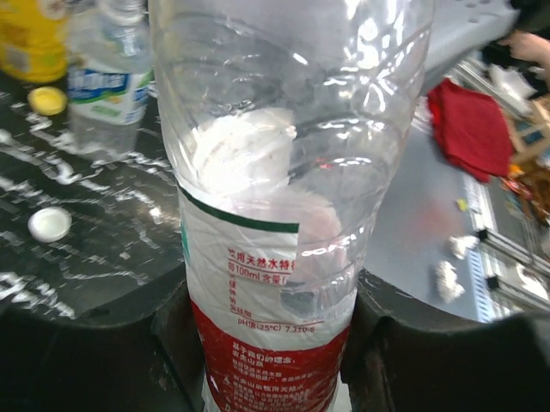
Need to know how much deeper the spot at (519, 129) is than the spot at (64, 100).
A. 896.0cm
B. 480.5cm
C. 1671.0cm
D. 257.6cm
D
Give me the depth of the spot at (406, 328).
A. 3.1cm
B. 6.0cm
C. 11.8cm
B
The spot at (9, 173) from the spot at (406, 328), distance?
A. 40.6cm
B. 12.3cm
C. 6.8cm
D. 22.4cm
A
